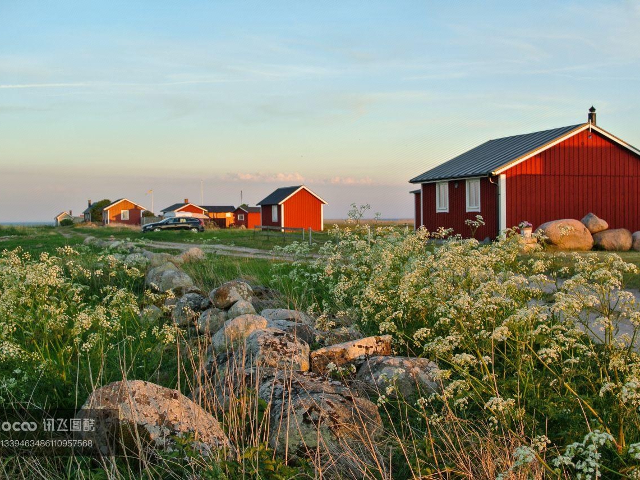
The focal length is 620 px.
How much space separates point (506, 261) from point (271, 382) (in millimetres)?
2917

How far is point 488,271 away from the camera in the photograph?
6118 millimetres

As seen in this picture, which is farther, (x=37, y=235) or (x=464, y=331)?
(x=37, y=235)

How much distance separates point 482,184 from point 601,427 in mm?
20398

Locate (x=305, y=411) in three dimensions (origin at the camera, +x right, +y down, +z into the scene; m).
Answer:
(-0.11, 1.32, 4.75)

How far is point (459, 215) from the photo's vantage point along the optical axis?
81.3 ft

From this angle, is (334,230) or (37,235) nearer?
(334,230)

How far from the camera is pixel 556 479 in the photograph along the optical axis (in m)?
3.84

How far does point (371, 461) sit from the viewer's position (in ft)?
14.3

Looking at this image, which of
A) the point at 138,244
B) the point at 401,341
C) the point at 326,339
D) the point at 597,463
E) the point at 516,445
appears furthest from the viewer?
the point at 138,244

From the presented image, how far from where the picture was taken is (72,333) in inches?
236

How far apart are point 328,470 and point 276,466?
1.38ft

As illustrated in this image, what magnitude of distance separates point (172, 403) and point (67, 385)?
4.82ft

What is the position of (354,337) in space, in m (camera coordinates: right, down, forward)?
(0.40, 1.12, 7.12)

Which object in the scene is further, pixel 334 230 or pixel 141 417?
pixel 334 230

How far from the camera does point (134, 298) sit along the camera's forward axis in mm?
7310

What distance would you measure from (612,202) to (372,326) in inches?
761

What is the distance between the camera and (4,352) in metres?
5.25

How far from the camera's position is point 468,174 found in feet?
77.6

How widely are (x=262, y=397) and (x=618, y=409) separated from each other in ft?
9.11

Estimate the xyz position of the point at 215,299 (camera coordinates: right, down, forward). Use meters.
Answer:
(-1.61, 0.92, 9.53)

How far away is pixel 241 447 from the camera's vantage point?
4631 millimetres

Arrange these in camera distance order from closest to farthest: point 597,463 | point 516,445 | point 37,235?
point 597,463 → point 516,445 → point 37,235
